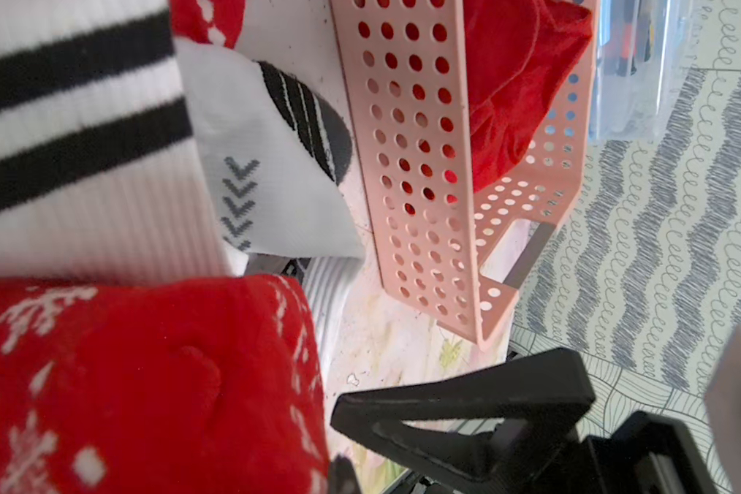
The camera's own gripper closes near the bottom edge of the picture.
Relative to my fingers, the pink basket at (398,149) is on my right.
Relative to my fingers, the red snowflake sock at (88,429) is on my left.
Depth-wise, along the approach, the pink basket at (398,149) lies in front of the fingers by 20.9 cm.
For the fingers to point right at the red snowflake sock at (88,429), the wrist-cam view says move up.
